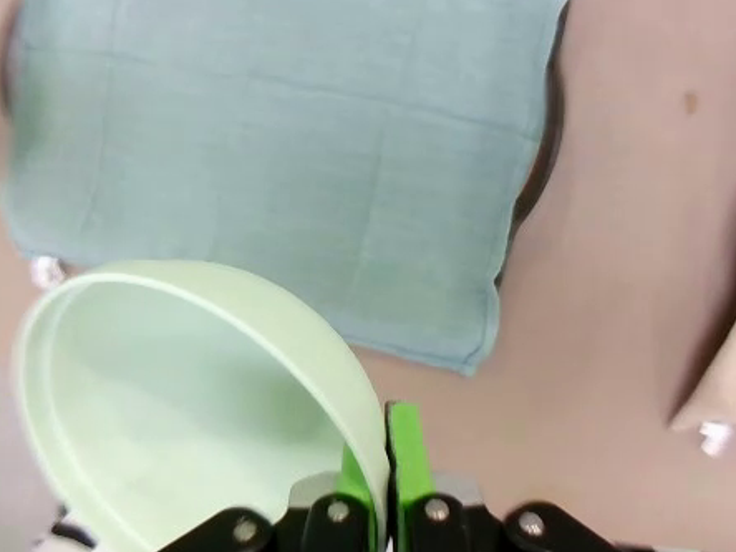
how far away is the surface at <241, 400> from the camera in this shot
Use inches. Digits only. 6.8
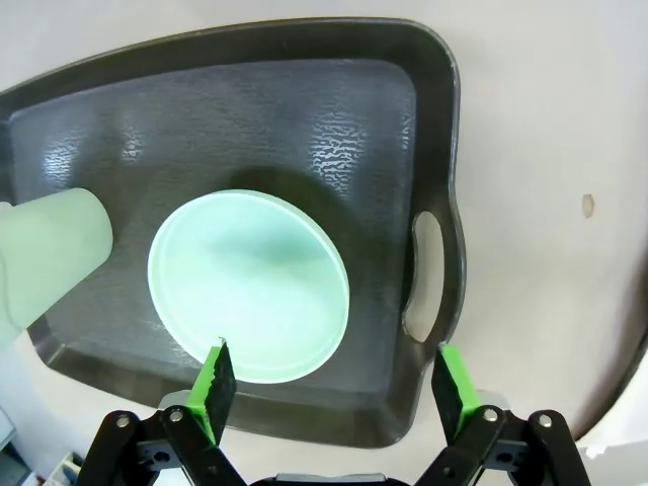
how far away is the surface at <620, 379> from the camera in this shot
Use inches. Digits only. 9.1
